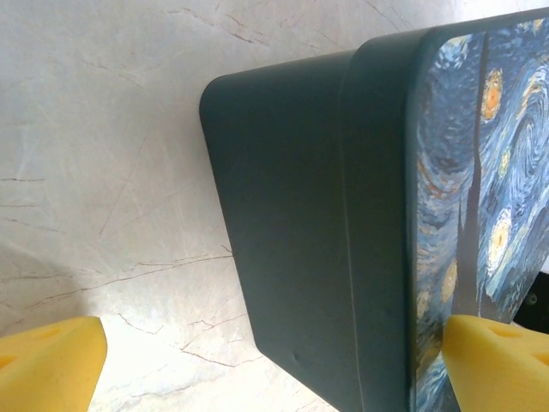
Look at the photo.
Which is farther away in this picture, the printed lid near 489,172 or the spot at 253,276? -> the spot at 253,276
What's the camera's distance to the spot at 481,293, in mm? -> about 114 mm
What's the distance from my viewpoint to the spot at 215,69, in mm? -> about 114 mm
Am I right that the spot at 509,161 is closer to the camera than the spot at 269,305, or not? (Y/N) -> Y
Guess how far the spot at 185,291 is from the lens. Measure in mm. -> about 123 mm
